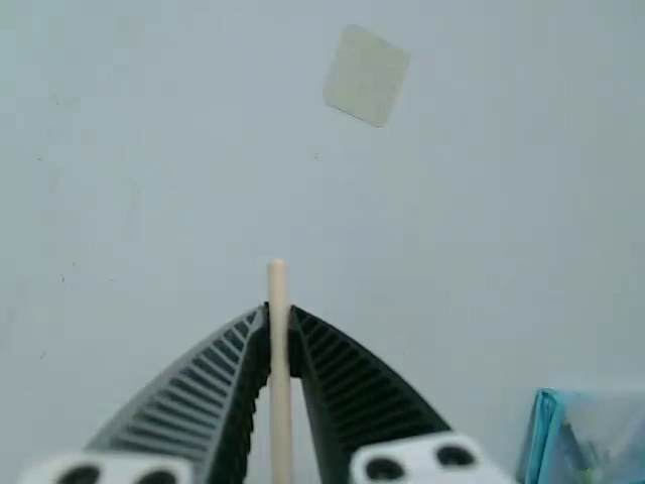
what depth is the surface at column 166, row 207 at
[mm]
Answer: 278 mm
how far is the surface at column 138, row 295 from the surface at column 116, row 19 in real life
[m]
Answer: 0.155 m
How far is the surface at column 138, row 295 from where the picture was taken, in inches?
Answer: 11.1 in
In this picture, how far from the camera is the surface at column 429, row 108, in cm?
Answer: 31.7 cm
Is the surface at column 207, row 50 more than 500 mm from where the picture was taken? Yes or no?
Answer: no
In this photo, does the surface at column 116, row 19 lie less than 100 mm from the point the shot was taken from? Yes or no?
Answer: no
